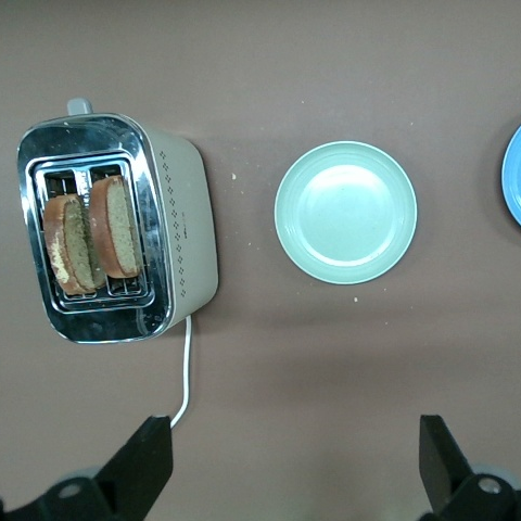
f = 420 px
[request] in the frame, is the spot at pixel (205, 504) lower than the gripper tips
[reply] yes
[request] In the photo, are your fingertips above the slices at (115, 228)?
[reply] no
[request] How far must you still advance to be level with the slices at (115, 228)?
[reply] roughly 26.2 centimetres
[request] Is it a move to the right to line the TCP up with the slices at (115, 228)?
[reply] no
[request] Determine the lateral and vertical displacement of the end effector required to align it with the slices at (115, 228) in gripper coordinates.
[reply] 19.9 centimetres left; 7.6 centimetres up
